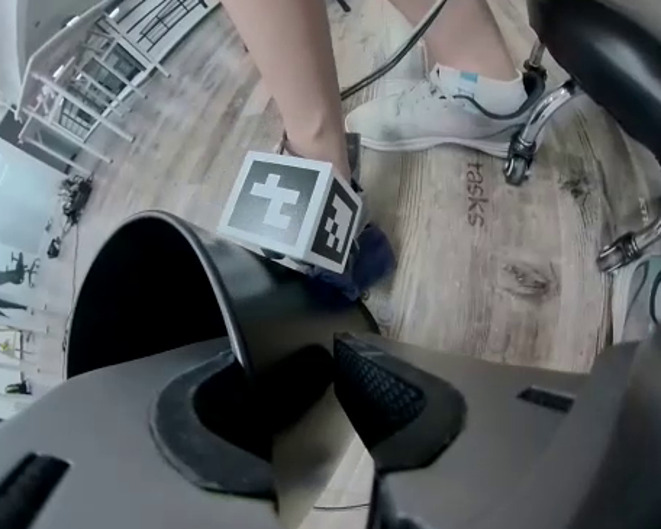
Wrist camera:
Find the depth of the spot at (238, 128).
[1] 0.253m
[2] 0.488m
[2]
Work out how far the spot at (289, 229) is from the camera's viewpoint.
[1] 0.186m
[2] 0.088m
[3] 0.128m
[3]
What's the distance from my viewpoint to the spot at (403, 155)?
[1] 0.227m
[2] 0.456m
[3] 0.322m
[3]
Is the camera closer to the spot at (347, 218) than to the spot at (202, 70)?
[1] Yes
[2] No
[1]
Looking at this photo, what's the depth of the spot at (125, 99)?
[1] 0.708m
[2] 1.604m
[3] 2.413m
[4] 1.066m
[2]
